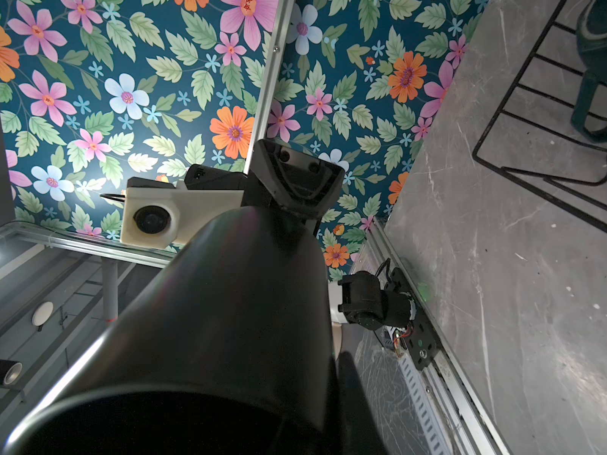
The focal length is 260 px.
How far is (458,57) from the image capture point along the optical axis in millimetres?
577

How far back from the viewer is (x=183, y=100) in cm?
62.5

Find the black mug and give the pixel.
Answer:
[221, 315]

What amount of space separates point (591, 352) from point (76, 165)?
3.301 feet

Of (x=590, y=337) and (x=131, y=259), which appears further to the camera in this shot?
(x=131, y=259)

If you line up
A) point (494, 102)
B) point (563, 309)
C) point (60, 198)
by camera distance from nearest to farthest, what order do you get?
point (563, 309)
point (494, 102)
point (60, 198)

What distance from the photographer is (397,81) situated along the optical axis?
1.986 feet

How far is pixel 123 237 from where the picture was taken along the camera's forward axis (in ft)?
0.594

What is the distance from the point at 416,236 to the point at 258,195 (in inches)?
17.65

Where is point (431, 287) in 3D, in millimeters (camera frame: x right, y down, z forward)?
(245, 106, 466)

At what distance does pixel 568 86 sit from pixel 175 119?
0.741 meters

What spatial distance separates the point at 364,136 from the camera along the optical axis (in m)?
0.666

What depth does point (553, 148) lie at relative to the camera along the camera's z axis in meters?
0.297

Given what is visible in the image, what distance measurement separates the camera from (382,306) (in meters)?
0.469

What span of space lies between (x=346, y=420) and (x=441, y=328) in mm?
442

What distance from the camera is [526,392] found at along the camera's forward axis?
278 millimetres

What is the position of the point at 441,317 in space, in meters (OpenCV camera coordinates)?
(0.241, 0.146, 0.428)

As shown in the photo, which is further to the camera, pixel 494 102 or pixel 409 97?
pixel 409 97
